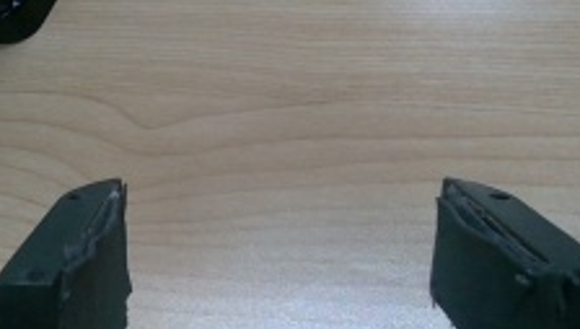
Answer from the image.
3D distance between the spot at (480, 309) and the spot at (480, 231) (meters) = 0.012
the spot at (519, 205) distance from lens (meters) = 0.094
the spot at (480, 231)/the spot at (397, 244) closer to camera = spot at (480, 231)
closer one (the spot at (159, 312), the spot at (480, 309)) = spot at (480, 309)
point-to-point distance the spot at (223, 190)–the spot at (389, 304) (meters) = 0.059
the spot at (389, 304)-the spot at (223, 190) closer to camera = spot at (389, 304)
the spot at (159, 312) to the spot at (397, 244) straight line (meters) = 0.068
